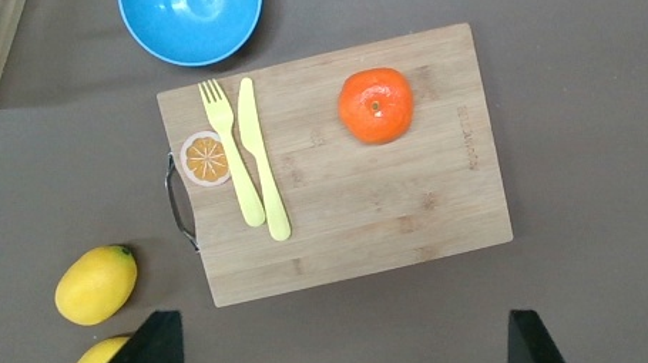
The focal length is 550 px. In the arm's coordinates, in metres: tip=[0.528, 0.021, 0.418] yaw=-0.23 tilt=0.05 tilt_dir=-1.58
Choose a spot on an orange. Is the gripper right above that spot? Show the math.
Orange: at (375, 97)
Where the gripper would land: (366, 127)
Error right in the picture ≈ 0.009 m
Error up in the picture ≈ 0.028 m
Picture right, in the arm's axes = (cos(yaw), sin(yaw)) = (cos(-0.23), sin(-0.23)) = (0.974, -0.228)
Picture up, in the arm's axes = (-sin(yaw), cos(yaw)) = (0.228, 0.974)
Move = error right × picture right + error up × picture up = 0.009 × (0.974, -0.228) + 0.028 × (0.228, 0.974) = (0.015, 0.025) m
Goal = tip + move = (0.528, 0.021) + (0.015, 0.025) = (0.543, 0.046) m
Length of the move = √(0.015² + 0.025²) = 0.029 m
Lined up (within 0.02 m)? 0.029 ≥ 0.02, so no
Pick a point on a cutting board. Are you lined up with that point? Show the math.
Cutting board: at (413, 200)
Where the gripper would land: (366, 127)
Error right in the picture ≈ 0.047 m
Error up in the picture ≈ -0.087 m
Picture right, in the arm's axes = (cos(yaw), sin(yaw)) = (cos(-0.23), sin(-0.23)) = (0.974, -0.228)
Picture up, in the arm's axes = (-sin(yaw), cos(yaw)) = (0.228, 0.974)
Move = error right × picture right + error up × picture up = 0.047 × (0.974, -0.228) + (-0.087) × (0.228, 0.974) = (0.026, -0.095) m
Goal = tip + move = (0.528, 0.021) + (0.026, -0.095) = (0.554, -0.074) m
Length of the move = √(0.026² + (-0.095)²) = 0.098 m
Lined up (within 0.02 m)? 0.098 ≥ 0.02, so no
